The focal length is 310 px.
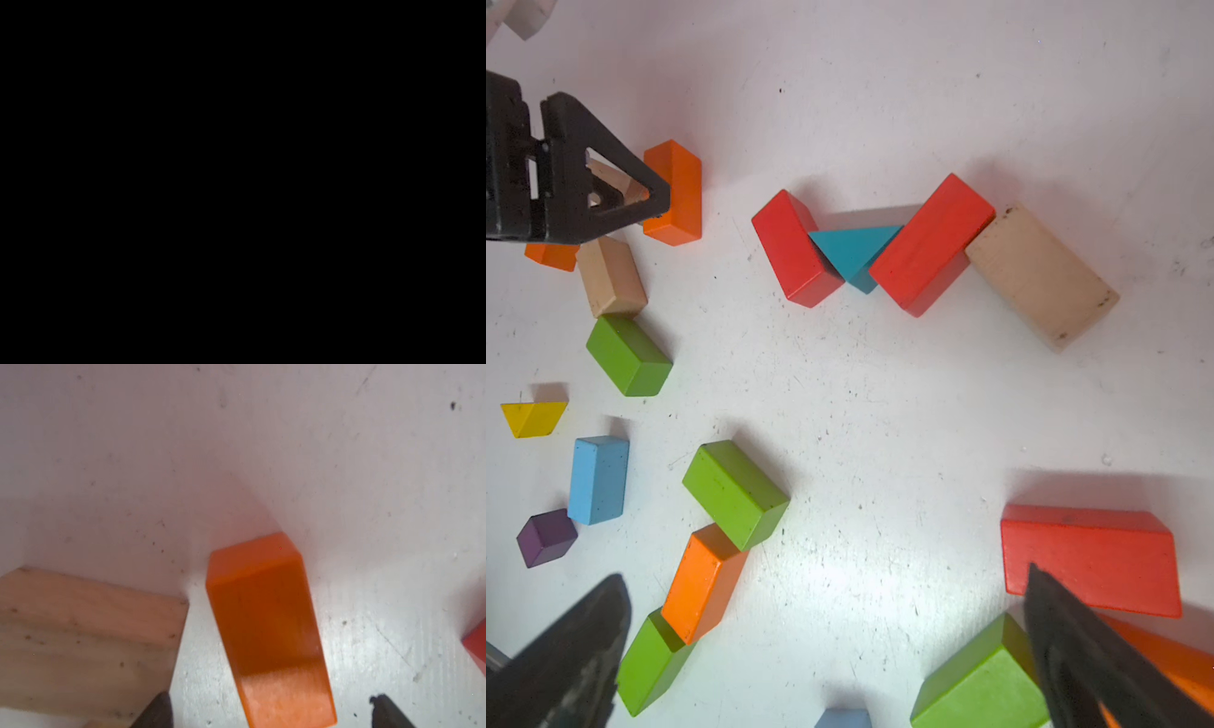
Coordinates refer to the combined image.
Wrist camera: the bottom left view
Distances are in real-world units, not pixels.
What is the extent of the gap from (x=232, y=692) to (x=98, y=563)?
0.073 meters

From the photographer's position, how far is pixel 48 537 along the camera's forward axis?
114 millimetres

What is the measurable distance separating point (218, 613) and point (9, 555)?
0.078 metres

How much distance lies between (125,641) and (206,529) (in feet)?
0.142

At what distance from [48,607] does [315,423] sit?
10.2 cm

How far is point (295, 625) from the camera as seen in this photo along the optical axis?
97mm

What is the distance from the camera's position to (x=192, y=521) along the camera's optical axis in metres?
0.115

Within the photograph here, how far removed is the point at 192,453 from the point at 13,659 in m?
0.079

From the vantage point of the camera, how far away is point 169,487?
0.366 ft

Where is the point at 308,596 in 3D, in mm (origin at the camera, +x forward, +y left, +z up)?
(95, -21, -14)

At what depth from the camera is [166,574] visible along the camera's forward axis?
12.0cm

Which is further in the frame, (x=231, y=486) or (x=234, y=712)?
(x=234, y=712)

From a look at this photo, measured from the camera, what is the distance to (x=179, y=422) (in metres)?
0.106

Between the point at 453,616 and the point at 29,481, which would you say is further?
the point at 453,616

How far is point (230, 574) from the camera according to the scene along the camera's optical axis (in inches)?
3.74

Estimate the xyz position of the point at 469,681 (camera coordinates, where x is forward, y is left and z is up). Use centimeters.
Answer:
(14.1, -10.7, -6.0)

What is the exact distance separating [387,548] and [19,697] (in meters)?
0.132

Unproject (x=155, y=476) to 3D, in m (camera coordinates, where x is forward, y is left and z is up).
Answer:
(0.110, 0.030, 0.023)

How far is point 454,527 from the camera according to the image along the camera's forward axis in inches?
4.69

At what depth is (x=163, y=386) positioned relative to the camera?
0.338ft

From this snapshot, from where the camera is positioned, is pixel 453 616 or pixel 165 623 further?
pixel 453 616
